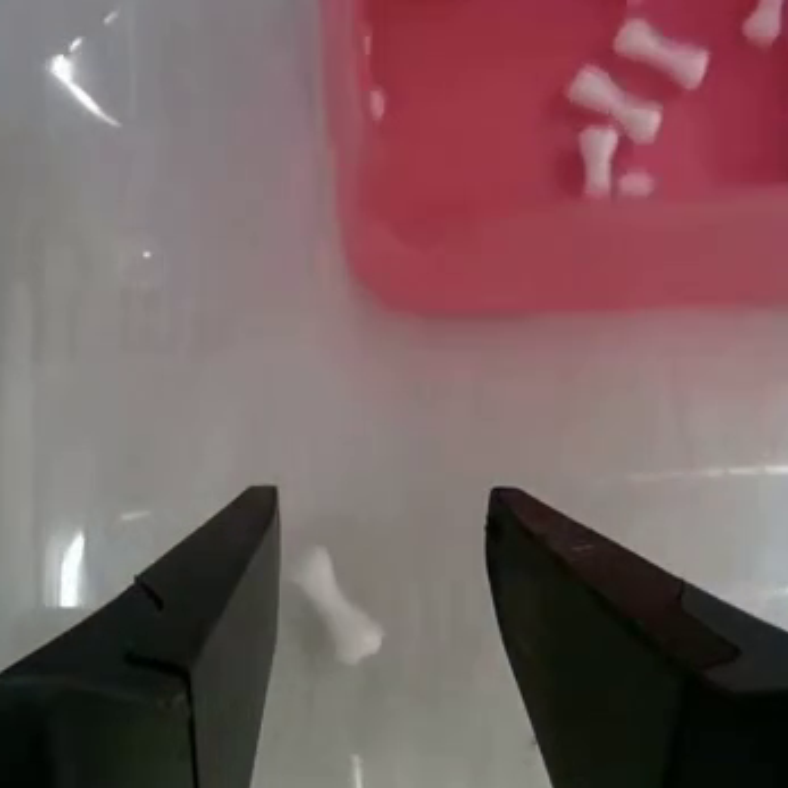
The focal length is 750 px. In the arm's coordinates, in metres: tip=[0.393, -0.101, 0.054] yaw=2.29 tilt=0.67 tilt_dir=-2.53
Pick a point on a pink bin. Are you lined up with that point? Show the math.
Pink bin: pixel (430, 173)
Spot straight below the gripper: (360, 566)
Error right in the image ≈ 0.016 m
Error up in the image ≈ 0.093 m
Image right, in the arm's axes = (cos(yaw), sin(yaw)) = (cos(2.29), sin(2.29)) = (-0.659, 0.752)
Image up, in the arm's axes = (-sin(yaw), cos(yaw)) = (-0.752, -0.659)
Move = error right × image right + error up × image up = 0.016 × (-0.659, 0.752) + 0.093 × (-0.752, -0.659) = (-0.080, -0.049) m
Goal = tip + move = (0.393, -0.101) + (-0.080, -0.049) = (0.313, -0.150) m
Distance to move = √((-0.080)² + (-0.049)²) = 0.094 m
Lined up (within 0.02 m)? 0.094 ≥ 0.02, so no
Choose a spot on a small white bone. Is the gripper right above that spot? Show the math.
Small white bone: pixel (596, 91)
Spot straight below the gripper: (360, 566)
Error right in the image ≈ 0.059 m
Error up in the image ≈ 0.117 m
Image right, in the arm's axes = (cos(yaw), sin(yaw)) = (cos(2.29), sin(2.29)) = (-0.659, 0.752)
Image up, in the arm's axes = (-sin(yaw), cos(yaw)) = (-0.752, -0.659)
Move = error right × image right + error up × image up = 0.059 × (-0.659, 0.752) + 0.117 × (-0.752, -0.659) = (-0.127, -0.033) m
Goal = tip + move = (0.393, -0.101) + (-0.127, -0.033) = (0.266, -0.134) m
Distance to move = √((-0.127)² + (-0.033)²) = 0.131 m
Lined up (within 0.02 m)? 0.131 ≥ 0.02, so no
